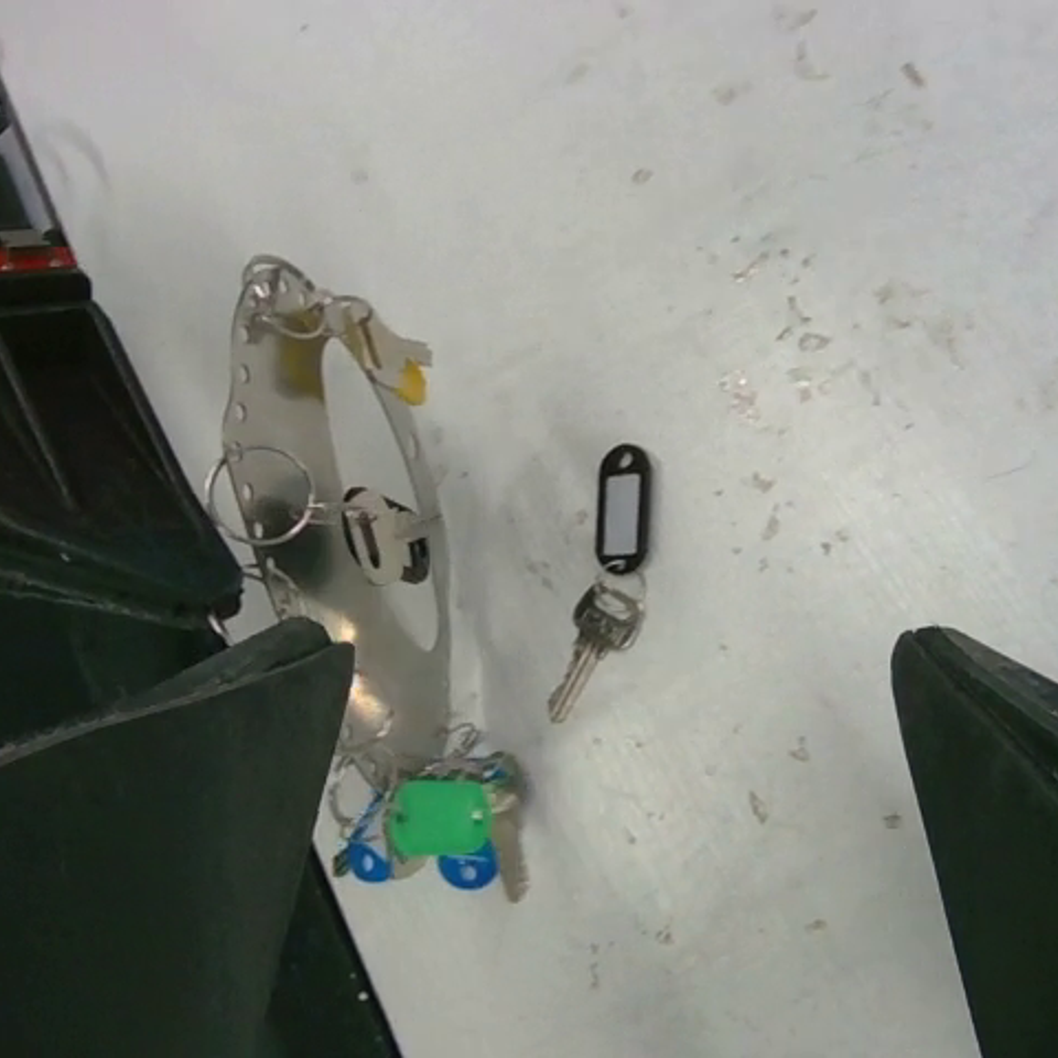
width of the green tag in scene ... 37 mm
